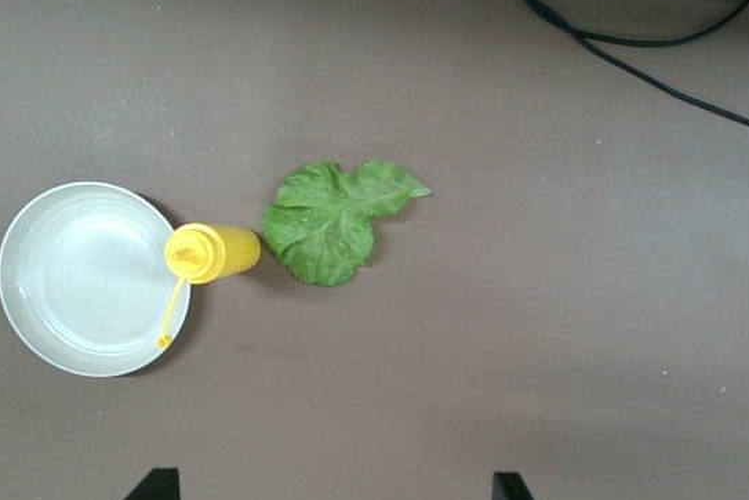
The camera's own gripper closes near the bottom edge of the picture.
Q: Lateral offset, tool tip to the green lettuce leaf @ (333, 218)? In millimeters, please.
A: 29mm to the left
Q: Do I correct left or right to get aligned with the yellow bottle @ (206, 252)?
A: left
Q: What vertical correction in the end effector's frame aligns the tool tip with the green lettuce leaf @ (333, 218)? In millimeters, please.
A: 86mm up
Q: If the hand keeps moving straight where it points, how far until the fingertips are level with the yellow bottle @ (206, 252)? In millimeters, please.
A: approx. 252mm
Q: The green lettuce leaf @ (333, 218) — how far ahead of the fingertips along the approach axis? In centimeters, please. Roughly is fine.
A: approx. 39cm
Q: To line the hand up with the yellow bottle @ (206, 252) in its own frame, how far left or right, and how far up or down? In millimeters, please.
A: 116mm to the left, 60mm up
